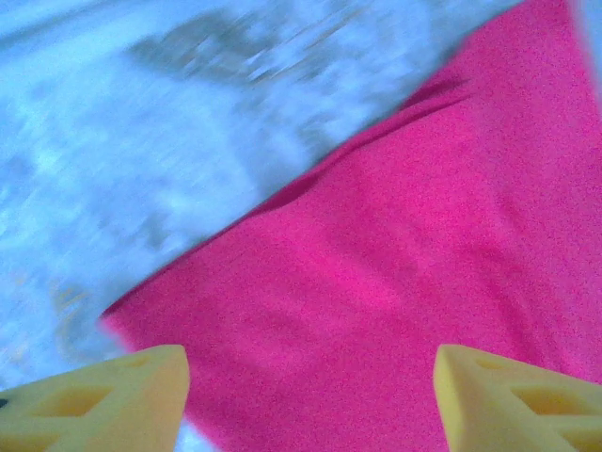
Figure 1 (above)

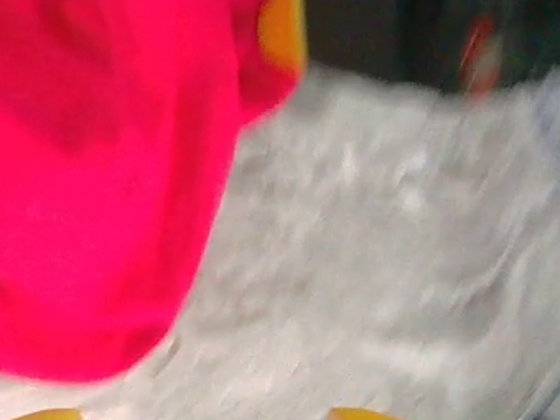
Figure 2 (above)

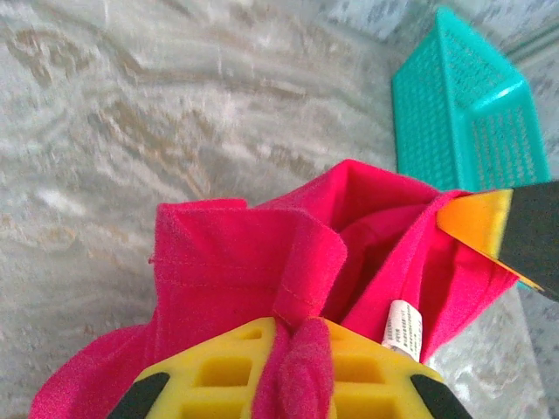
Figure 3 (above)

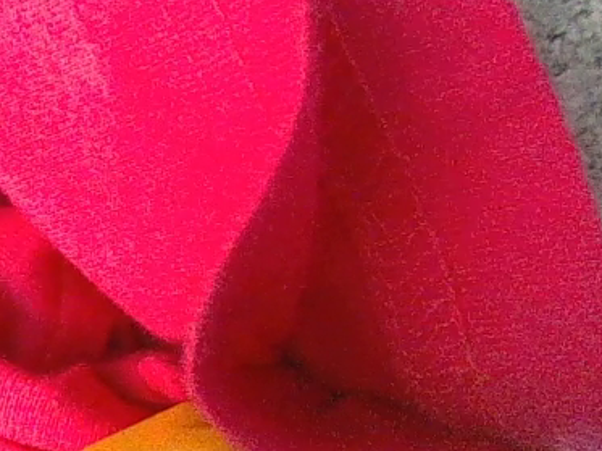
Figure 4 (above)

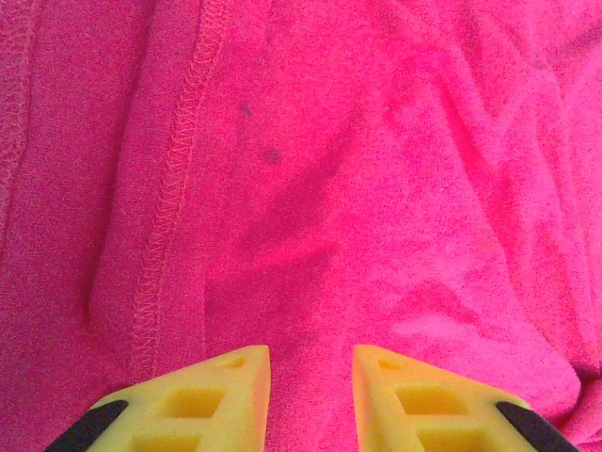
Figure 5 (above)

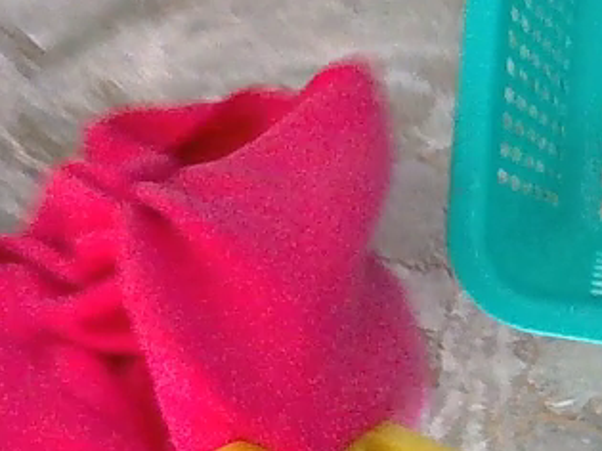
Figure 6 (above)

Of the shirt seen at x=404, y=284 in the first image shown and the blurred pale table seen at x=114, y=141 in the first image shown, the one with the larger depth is the shirt.
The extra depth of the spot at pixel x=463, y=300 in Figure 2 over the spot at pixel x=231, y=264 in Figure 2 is one hundred fifty-seven millimetres.
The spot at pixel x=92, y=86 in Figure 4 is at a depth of sixty-six millimetres.
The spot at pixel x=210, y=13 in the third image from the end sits sixty-one millimetres from the camera.
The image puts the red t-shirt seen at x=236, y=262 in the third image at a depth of one hundred twelve millimetres.
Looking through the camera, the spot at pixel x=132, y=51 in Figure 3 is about three hundred millimetres away.
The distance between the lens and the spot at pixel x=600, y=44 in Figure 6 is three hundred forty-one millimetres.
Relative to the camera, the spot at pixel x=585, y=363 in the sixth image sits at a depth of three hundred forty millimetres.
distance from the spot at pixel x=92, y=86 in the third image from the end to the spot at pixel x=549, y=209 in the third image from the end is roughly forty-nine millimetres
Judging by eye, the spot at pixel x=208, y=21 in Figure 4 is sixty-two millimetres from the camera.
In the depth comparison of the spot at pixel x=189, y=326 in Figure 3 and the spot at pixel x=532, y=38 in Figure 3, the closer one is the spot at pixel x=189, y=326 in Figure 3.
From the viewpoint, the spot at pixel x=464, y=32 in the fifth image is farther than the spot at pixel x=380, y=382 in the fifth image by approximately ninety-five millimetres.
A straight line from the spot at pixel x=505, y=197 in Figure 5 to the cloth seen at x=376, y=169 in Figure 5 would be eighty-two millimetres long.
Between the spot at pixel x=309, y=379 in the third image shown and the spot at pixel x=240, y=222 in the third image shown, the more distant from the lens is the spot at pixel x=240, y=222 in the third image shown.
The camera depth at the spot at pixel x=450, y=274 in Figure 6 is three hundred sixty-six millimetres.
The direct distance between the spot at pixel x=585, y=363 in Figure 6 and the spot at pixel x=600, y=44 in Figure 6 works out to one hundred forty-eight millimetres.
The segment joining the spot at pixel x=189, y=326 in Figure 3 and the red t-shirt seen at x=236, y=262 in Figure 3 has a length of twenty-eight millimetres.
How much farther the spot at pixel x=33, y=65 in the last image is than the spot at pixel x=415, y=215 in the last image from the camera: one hundred three millimetres.
